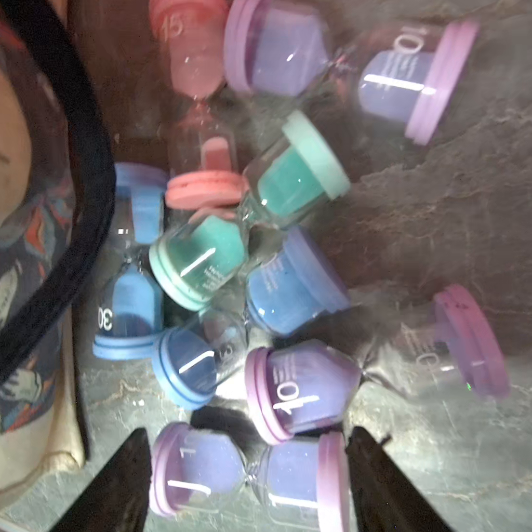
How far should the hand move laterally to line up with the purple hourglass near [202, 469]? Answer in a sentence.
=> With respect to the gripper tips, the lateral displacement of the purple hourglass near [202, 469] is 2.3 centimeters left.
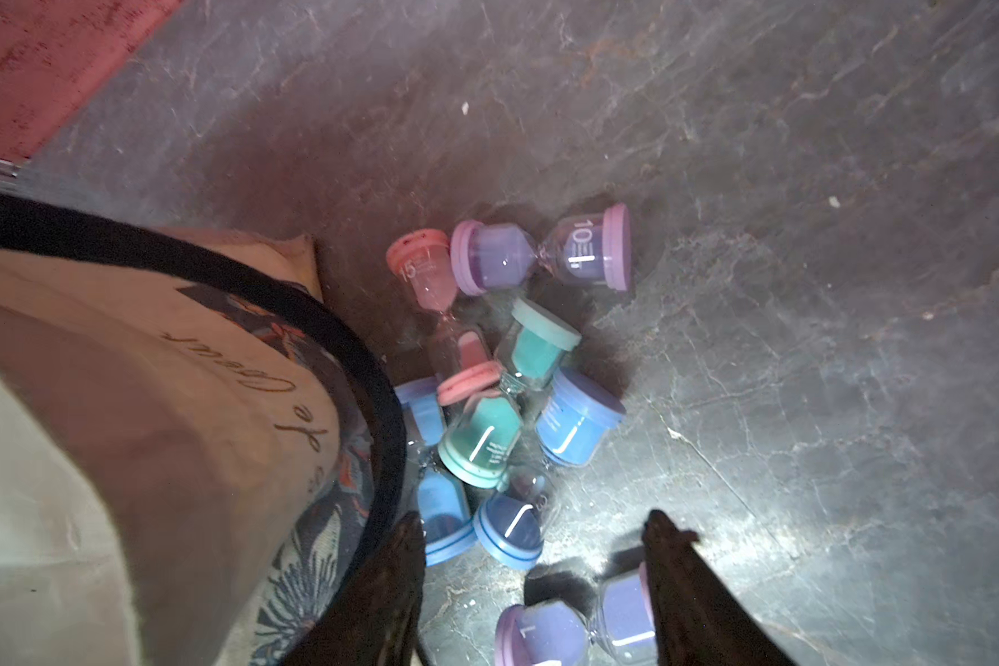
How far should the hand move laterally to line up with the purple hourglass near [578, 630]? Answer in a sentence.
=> With respect to the gripper tips, the lateral displacement of the purple hourglass near [578, 630] is 2.6 centimeters right.
